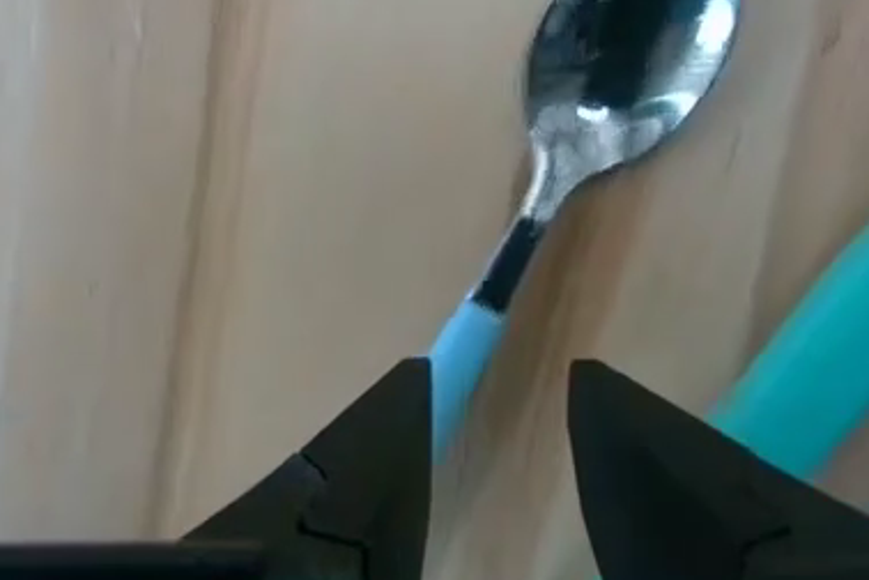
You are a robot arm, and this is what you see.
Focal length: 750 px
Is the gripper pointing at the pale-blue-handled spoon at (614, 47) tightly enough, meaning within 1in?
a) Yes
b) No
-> b
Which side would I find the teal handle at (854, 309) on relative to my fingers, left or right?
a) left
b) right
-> b
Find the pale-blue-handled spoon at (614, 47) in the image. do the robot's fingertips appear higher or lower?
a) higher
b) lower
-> b
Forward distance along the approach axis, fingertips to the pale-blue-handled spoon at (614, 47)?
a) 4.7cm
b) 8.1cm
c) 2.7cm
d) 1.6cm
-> c
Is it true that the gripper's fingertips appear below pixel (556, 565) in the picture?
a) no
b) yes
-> a
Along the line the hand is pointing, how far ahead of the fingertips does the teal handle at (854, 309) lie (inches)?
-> 0.5in.
